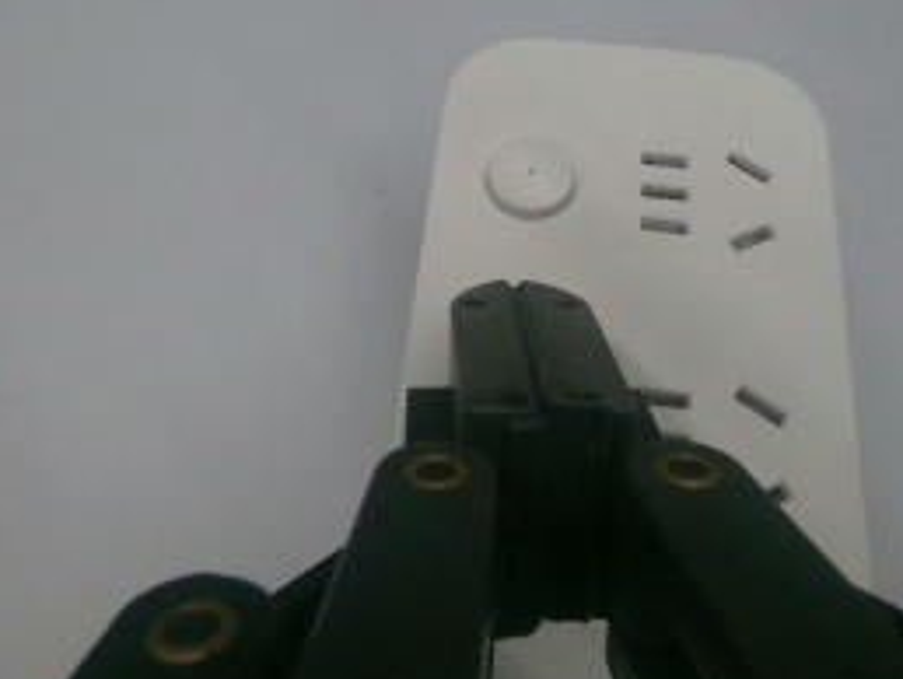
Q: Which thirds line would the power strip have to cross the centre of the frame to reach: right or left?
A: Left.
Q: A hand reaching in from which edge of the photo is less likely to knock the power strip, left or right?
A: Left.
